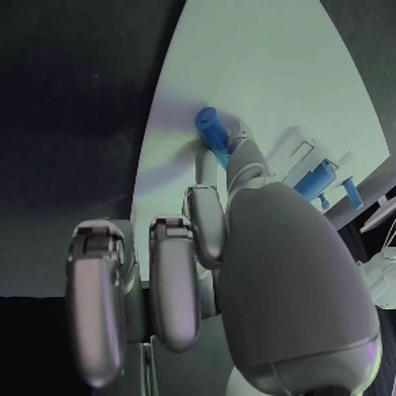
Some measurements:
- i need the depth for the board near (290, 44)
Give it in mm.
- 82 mm
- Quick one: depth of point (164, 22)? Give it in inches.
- 2.8 in
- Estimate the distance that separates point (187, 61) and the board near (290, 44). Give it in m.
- 0.059 m
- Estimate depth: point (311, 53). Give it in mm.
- 86 mm
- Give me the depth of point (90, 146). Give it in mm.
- 111 mm
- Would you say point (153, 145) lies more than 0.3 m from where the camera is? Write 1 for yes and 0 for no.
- 0
